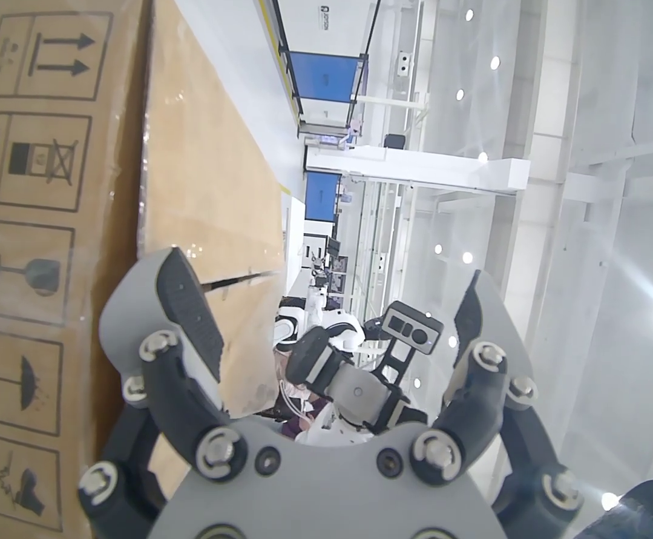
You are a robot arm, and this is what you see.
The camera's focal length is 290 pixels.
what is distance of the point at (432,29) to the camera
5.27 metres.
depth from camera for the point at (307,2)
2.62 metres.
the depth at the box seen at (54,181)?
0.09 metres.
How far does the camera sit from the point at (30,499)?
0.10 metres.
Estimate, in the real 3D scene, the distance from the box seen at (54,181) to the point at (307,2).
3.62 metres.
